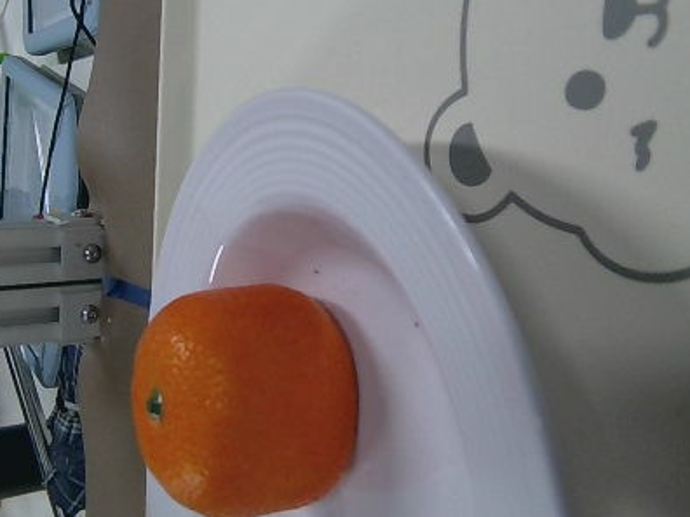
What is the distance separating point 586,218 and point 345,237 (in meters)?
0.068

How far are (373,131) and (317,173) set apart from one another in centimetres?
2.7

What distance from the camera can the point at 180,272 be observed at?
0.936ft

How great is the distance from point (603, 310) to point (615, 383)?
16 millimetres

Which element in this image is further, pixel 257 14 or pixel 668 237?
pixel 257 14

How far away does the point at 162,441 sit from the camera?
0.713 feet

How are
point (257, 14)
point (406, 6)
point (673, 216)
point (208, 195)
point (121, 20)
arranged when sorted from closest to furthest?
1. point (673, 216)
2. point (406, 6)
3. point (208, 195)
4. point (257, 14)
5. point (121, 20)

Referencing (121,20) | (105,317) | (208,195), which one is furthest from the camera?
(105,317)

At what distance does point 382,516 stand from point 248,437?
54mm

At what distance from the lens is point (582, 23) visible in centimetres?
18.2

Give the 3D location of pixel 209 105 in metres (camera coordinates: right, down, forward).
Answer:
(-0.055, -0.063, 0.324)

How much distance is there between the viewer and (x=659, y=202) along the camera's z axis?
17.1 centimetres

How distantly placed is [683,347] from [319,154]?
9.8cm

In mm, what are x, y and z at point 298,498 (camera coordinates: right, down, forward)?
(-13, 69, 236)

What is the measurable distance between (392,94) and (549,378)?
0.300 ft

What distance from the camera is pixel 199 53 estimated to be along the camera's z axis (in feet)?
1.076

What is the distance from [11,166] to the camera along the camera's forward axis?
33.28 inches

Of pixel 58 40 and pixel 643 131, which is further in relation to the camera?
pixel 58 40

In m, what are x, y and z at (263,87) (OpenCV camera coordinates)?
(-0.030, -0.063, 0.290)

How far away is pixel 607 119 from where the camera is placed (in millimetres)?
179

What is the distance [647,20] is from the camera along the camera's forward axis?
170 millimetres

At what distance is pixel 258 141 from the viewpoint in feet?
0.763

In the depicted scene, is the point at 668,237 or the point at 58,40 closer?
the point at 668,237
